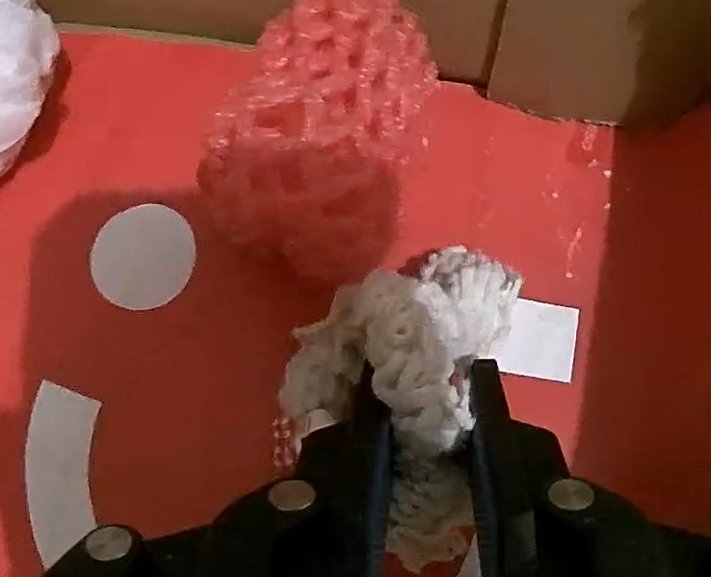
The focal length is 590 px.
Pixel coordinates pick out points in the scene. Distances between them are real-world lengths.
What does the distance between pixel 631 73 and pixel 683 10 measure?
2.7cm

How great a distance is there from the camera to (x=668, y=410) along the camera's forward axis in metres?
0.127

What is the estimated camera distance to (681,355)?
0.128 m

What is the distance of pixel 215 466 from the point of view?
14.1cm

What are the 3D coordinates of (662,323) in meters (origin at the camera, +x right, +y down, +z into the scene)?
(0.078, 0.010, 0.137)

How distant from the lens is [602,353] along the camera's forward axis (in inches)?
5.78

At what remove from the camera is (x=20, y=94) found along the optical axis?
14.0cm

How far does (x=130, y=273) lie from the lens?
15.9 centimetres

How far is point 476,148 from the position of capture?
16.9cm

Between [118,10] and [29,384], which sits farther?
[118,10]

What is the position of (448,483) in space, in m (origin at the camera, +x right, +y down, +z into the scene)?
(0.016, 0.035, 0.103)

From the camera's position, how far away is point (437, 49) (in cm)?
16.2

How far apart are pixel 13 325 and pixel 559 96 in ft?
0.573

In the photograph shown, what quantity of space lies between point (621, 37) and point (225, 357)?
0.438 feet

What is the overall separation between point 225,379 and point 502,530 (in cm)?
9.2

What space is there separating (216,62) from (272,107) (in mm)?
86

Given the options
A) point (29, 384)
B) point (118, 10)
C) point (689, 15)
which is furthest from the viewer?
point (118, 10)

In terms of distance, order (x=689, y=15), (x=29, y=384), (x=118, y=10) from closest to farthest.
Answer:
(x=689, y=15)
(x=29, y=384)
(x=118, y=10)

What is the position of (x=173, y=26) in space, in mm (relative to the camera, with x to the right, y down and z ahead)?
(-65, -88, 184)

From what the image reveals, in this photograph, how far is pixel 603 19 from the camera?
13.1 centimetres

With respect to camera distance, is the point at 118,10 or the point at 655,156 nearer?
the point at 655,156

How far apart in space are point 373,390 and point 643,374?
0.076m

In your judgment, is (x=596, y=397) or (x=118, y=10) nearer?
(x=596, y=397)
